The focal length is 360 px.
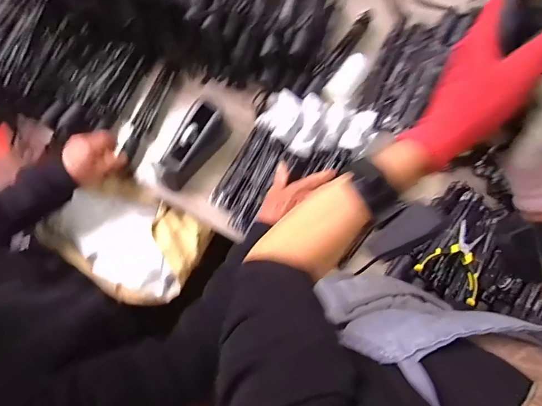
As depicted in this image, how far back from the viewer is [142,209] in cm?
78.9

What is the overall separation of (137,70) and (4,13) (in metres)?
0.249

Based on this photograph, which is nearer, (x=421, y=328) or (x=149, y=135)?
(x=421, y=328)

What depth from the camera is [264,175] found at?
2.393ft

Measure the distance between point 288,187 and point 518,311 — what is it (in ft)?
1.461

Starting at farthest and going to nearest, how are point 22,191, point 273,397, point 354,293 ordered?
point 22,191 > point 354,293 > point 273,397

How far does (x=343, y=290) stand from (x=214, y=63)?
52.1 centimetres

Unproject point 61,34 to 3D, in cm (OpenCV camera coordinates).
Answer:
(-43.3, -34.8, 74.7)

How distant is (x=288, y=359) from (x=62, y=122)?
720 mm

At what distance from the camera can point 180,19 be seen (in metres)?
0.689

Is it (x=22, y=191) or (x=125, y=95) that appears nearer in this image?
(x=22, y=191)

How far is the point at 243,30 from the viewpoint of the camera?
0.745 m

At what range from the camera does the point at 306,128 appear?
2.342 ft

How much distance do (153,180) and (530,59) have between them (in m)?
0.698

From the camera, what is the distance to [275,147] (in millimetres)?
737

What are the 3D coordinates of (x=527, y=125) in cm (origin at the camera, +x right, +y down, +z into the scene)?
(22.4, -6.8, 31.7)

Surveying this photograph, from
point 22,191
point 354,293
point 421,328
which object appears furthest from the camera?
point 22,191

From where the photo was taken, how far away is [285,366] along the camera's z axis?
0.773ft

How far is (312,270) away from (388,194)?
99 mm

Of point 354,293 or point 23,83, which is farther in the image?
point 23,83

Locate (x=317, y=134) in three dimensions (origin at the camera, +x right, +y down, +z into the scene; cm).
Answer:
(8.9, -13.1, 69.0)

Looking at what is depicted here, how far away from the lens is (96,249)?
750 mm

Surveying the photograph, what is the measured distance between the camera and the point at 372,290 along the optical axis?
0.473 metres
